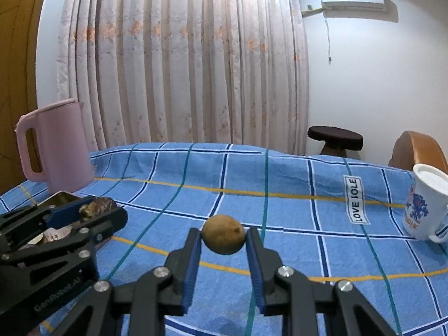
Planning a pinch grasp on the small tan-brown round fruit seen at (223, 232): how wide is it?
0.027 m.
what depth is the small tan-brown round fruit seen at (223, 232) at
0.114 m.
